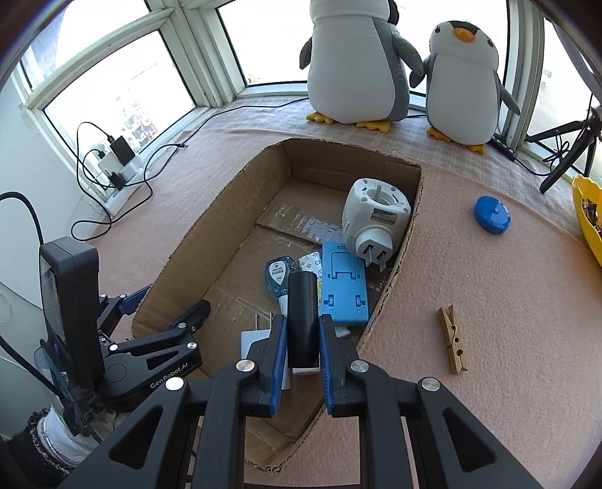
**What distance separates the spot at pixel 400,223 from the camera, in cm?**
about 16.4 centimeters

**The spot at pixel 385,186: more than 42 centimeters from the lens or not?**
nope

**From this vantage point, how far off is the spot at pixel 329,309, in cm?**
about 17.4 centimeters

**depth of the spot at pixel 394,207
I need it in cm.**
about 16.5 centimeters

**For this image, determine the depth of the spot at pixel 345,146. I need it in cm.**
about 20.7 centimeters

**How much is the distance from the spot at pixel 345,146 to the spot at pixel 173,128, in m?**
about 0.539 meters

